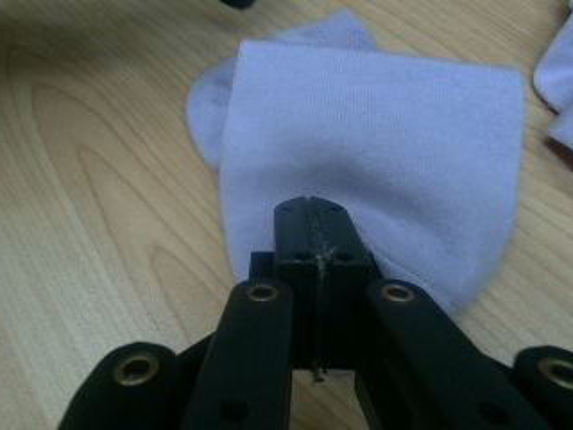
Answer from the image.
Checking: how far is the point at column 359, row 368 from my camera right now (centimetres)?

Depth: 8 centimetres.

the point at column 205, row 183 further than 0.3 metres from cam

no

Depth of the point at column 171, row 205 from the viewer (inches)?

The camera is 5 inches from the point at column 171, row 205.

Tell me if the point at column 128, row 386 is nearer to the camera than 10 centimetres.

yes

